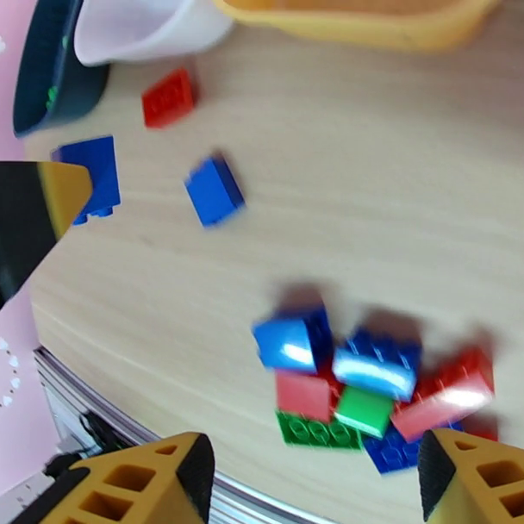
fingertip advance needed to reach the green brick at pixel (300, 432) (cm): 10.9
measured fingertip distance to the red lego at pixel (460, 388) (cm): 12.2
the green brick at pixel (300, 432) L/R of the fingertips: left
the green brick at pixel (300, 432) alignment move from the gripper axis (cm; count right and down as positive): (-1.0, 13.4)
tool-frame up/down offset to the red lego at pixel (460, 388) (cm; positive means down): 5.5
